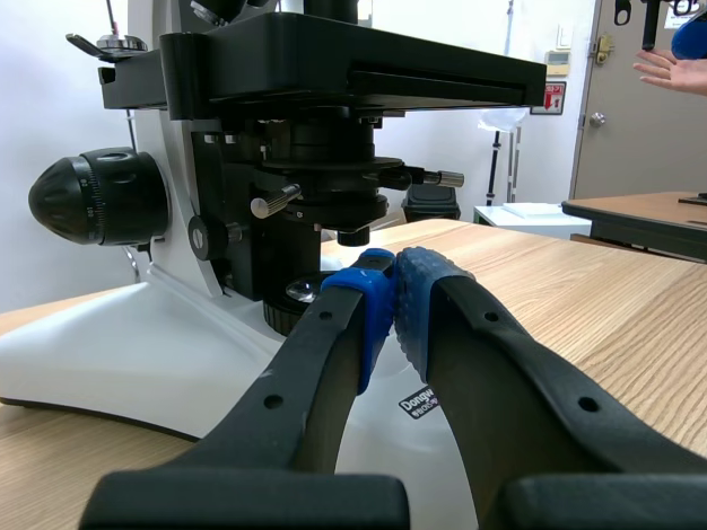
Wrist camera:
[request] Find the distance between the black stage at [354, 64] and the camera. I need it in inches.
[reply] 4.6 inches.
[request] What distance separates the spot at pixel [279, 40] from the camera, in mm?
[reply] 103 millimeters.
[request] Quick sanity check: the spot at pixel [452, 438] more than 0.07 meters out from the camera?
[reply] Yep.
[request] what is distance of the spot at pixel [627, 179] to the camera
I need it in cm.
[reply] 271.5 centimeters.
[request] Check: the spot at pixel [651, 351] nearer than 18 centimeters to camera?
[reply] Nope.
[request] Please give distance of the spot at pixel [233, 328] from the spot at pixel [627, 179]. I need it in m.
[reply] 3.104 meters.
